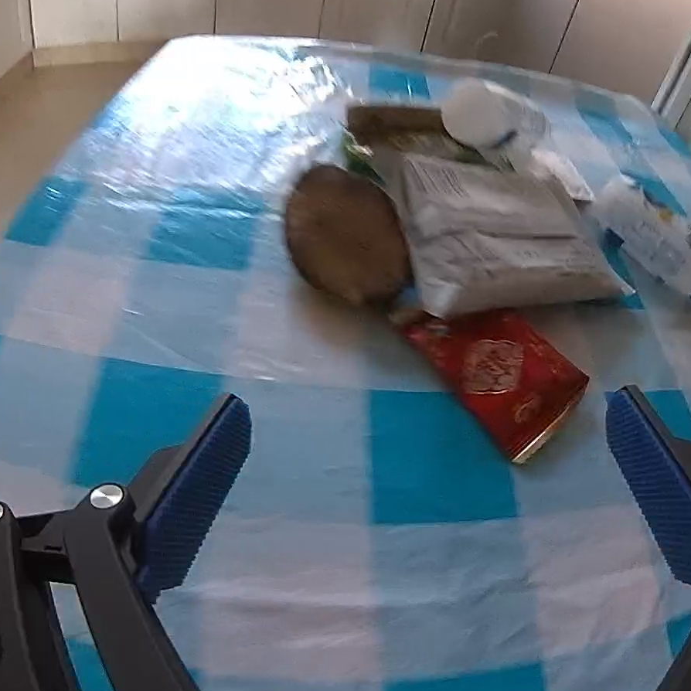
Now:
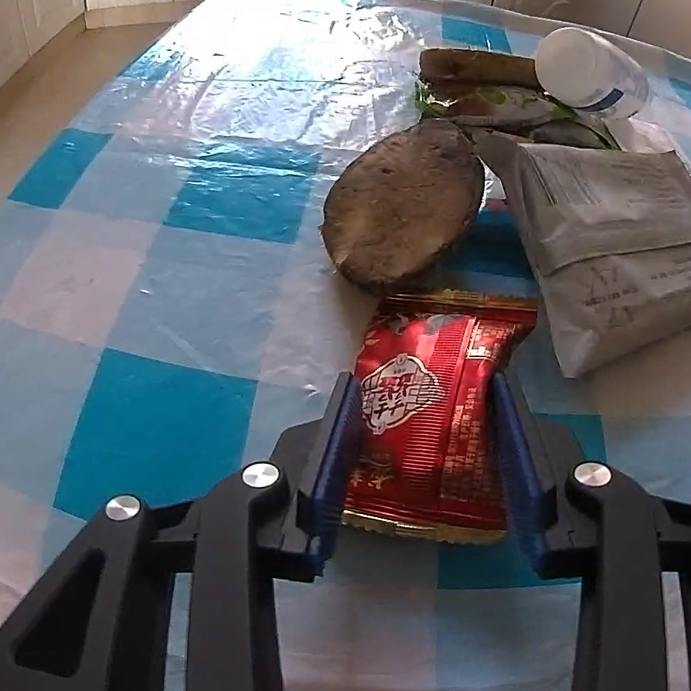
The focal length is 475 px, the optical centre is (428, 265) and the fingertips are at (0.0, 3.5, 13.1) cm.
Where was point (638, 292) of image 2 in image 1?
[500, 260]
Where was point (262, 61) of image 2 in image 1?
[212, 115]
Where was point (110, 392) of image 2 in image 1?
[112, 389]
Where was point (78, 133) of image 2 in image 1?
[59, 181]
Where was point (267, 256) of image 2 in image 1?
[228, 280]
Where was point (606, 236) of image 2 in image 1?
[474, 219]
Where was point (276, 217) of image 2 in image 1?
[233, 250]
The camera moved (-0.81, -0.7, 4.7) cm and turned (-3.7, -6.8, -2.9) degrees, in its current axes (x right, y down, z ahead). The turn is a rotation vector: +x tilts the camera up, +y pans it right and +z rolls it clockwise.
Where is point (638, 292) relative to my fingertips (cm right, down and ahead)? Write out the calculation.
In image 1: (500, 260)
Lens distortion: too large to triangulate
Estimated depth ≈ 16.0 cm
Right of the camera ≈ 7.6 cm
Down from the camera ≈ 1.0 cm
From the fingertips = (right, down, depth) - fingertips = (7.6, 1.0, 16.0) - (0.0, 3.5, 13.1) = (7.6, -2.5, 2.9) cm
Between the fingers? no
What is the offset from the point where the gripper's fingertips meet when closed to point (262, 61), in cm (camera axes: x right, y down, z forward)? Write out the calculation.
In image 1: (212, 115)
Lens distortion: too large to triangulate
Estimated depth ≈ 26.3 cm
Right of the camera ≈ -10.3 cm
Down from the camera ≈ -12.7 cm
From the fingertips = (right, down, depth) - fingertips = (-10.3, -12.7, 26.3) - (0.0, 3.5, 13.1) = (-10.3, -16.2, 13.2) cm
Between the fingers? no
